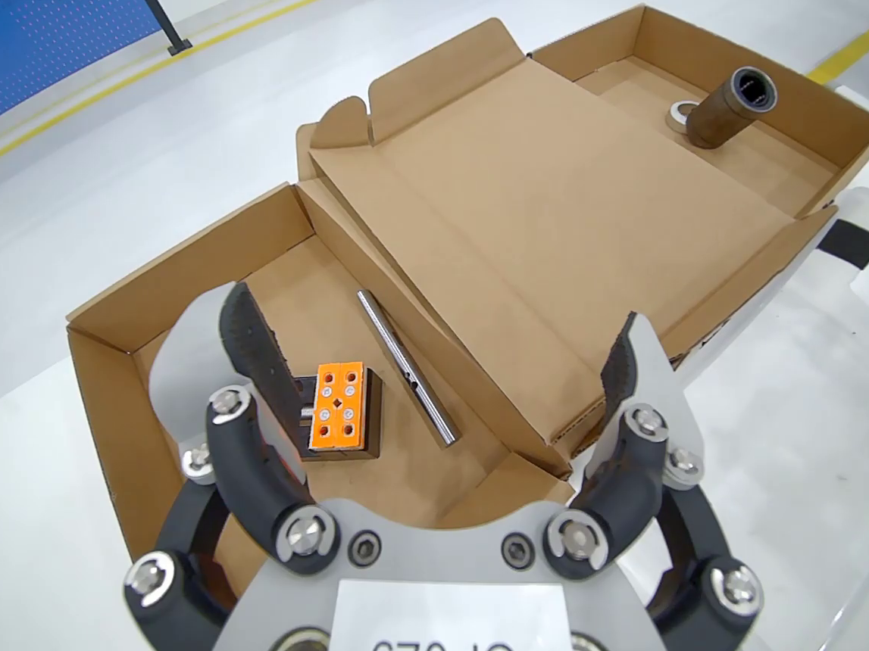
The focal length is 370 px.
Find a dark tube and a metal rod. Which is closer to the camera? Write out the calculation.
Dark tube: pixel (732, 105), depth ≈ 33.9 cm
Metal rod: pixel (410, 369), depth ≈ 28.5 cm
Compare the depths: 28.5 < 33.9
Closer: metal rod
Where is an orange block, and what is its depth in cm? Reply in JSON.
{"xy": [338, 408], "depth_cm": 23.6}
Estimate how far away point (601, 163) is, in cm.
31.3
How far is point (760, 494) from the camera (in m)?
0.233
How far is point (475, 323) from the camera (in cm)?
23.9
